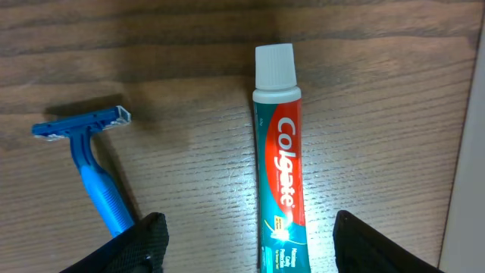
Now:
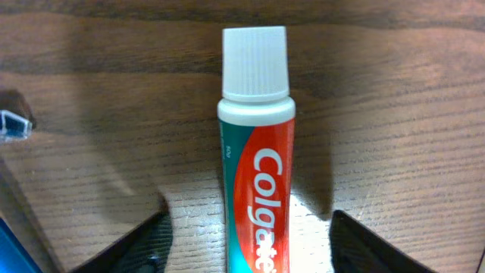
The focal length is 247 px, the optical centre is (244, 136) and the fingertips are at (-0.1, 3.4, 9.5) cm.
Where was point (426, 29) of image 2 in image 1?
[384, 37]
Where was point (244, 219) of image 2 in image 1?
[272, 166]
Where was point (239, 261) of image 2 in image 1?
[269, 198]
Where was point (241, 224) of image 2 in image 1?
[270, 170]
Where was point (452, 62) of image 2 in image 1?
[406, 58]
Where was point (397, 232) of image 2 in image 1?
[382, 184]
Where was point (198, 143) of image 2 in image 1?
[237, 122]
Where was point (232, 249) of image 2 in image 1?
[264, 190]
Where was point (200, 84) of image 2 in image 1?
[238, 83]
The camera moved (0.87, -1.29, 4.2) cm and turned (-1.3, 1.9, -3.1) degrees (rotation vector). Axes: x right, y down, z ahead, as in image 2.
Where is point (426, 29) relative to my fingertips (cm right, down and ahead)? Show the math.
Same point in image 1: (384, 37)
Lens distortion: small
Without the rotation = (384, 37) rotated by (1.3, -1.9, 3.1) degrees = (380, 40)
Disparity in x = 380 − 426 = -46 px
Pixels from centre = 380 − 244 = 136 px
Depth = (focal length × move right − pixels from centre × move ahead) / disparity = (247 × 0.87 − 136 × 4.2) / (-46) = (214.89 − 571.2) / (-46) = -356.31 / (-46) = 7.7 cm
Right of the camera = (x − centre x) × depth / focal length = (426 − 244) × 7.7 / 247 = 5.7 cm
Down from the camera = (y − centre y) × depth / focal length = (29 − 136) × 7.7 / 247 = -3.3 cm
Offset = (right, down, depth) − fingertips = (5.7, -3.3, 7.7) − (-0.1, 3.4, 9.5) = (5.8, -6.7, -1.8) cm
Is that point where the fingertips would close? no
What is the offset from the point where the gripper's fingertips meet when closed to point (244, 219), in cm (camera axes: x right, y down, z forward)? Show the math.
Same point in image 1: (272, 166)
Lens distortion: small
Without the rotation = (272, 166) rotated by (1.3, -1.9, 3.1) degrees = (262, 161)
Disparity in y = 161 − 219 = -58 px
Pixels from centre = 161 − 136 = 25 px
Depth = (focal length × move down − pixels from centre × move ahead) / disparity = (247 × (-1.29) − 25 × 4.2) / (-58) = (-318.63 − 105) / (-58) = -423.63 / (-58) = 7.3 cm
Right of the camera = (x − centre x) × depth / focal length = (244 − 244) × 7.3 / 247 = 0.0 cm
Down from the camera = (y − centre y) × depth / focal length = (219 − 136) × 7.3 / 247 = 2.5 cm
Offset = (right, down, depth) − fingertips = (0.0, 2.5, 7.3) − (-0.1, 3.4, 9.5) = (0.1, -0.9, -2.2) cm
Is that point where the fingertips would close? maybe
